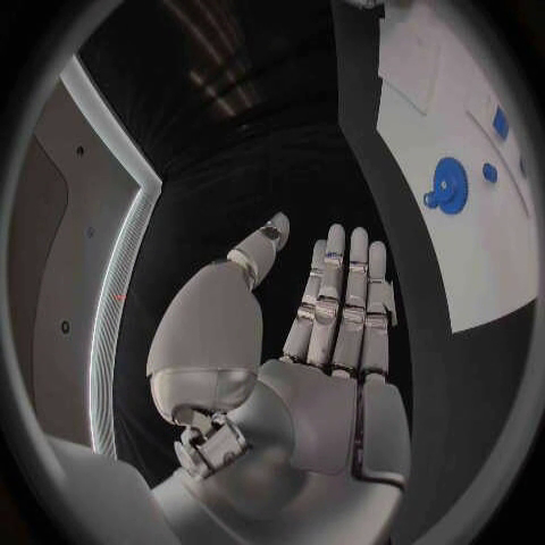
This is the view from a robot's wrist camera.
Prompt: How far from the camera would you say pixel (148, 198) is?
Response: Estimated at 1.28 meters.

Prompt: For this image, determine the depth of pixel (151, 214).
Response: Roughly 1.34 meters.

